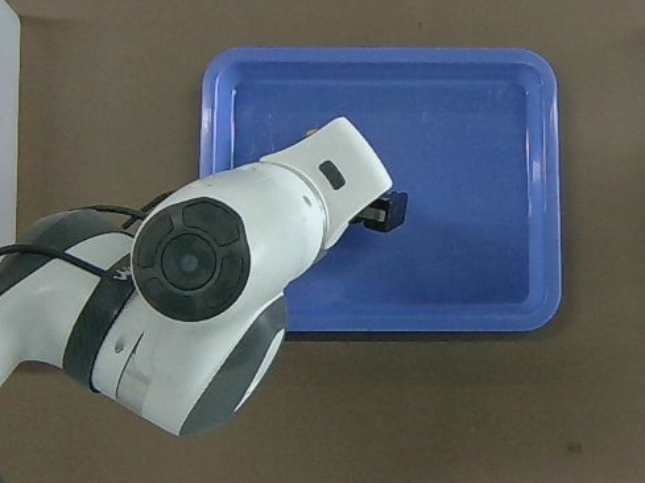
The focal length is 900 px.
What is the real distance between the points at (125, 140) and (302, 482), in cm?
37.1
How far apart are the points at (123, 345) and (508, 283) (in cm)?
40.1
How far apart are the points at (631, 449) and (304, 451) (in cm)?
30.8
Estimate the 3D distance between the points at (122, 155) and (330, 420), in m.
0.328
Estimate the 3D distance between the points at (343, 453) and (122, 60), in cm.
44.0
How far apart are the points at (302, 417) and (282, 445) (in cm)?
3.2
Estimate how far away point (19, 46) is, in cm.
88.1
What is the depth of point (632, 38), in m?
0.901
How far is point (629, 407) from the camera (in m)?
0.855
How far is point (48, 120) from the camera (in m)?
0.884
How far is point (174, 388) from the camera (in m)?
0.564
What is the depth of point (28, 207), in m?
0.866
